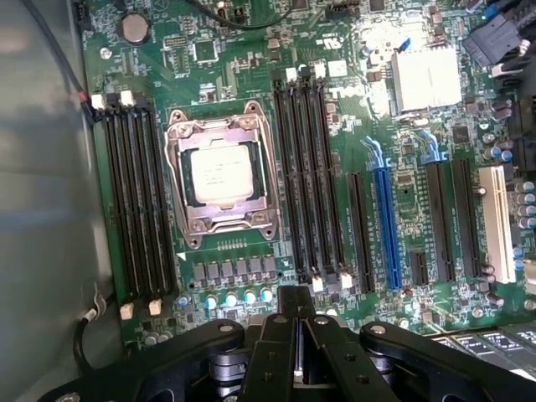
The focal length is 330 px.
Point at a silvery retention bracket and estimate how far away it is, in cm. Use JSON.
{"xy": [180, 158], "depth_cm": 24.0}
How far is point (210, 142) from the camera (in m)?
0.238
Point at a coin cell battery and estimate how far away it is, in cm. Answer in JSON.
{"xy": [133, 29], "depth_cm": 23.7}
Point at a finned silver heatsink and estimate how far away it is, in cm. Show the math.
Pixel: (425, 78)
Edge pixels: (395, 82), (458, 74)
Apparent size = √((458 - 395)² + (82 - 74)²) = 64 px
Physical size ≈ 4.6 cm
Distance from the camera = focal length · physical size / apparent size = 330 · 4.6 / 64 = 23.7 cm
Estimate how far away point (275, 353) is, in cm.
8.6
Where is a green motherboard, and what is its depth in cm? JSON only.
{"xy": [402, 276], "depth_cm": 25.0}
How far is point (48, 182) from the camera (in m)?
0.189
